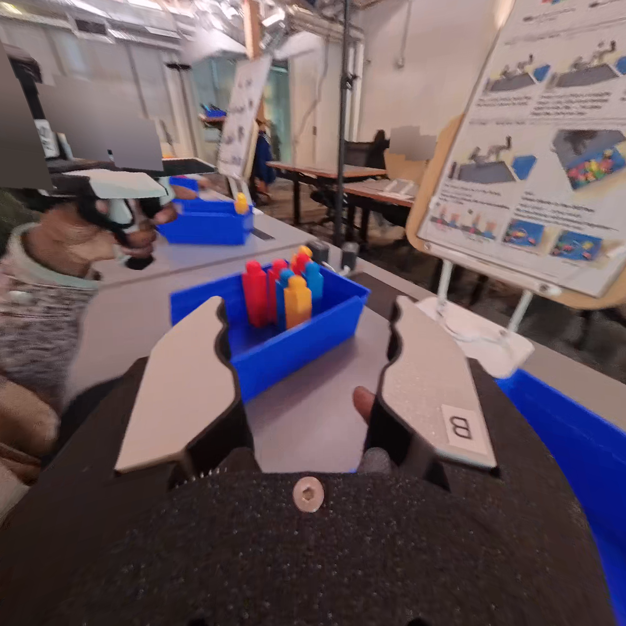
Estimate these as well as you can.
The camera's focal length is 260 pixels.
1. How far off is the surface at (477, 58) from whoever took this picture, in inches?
About 141.4 inches
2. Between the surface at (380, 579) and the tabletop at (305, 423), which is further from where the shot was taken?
The tabletop at (305, 423)
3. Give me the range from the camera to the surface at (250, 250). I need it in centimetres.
About 88.4 centimetres
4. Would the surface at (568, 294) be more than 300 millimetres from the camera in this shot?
Yes
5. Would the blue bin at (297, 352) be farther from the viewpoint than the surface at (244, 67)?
No
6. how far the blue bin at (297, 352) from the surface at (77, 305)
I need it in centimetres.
About 29.3 centimetres
